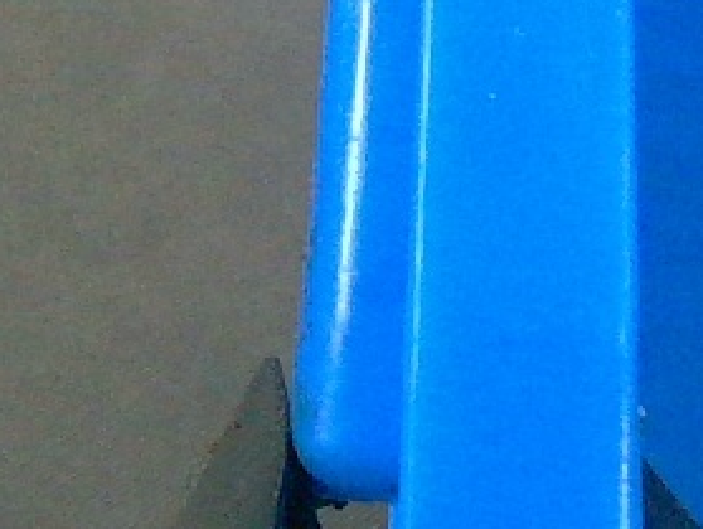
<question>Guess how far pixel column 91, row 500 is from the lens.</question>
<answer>around 36.3 cm</answer>
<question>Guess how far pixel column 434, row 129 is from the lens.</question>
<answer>around 6.8 cm</answer>
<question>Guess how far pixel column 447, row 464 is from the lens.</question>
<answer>around 6.4 cm</answer>
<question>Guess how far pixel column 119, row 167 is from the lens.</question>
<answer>around 45.5 cm</answer>
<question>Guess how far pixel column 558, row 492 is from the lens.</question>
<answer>around 6.4 cm</answer>
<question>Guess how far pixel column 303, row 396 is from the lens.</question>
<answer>around 7.6 cm</answer>
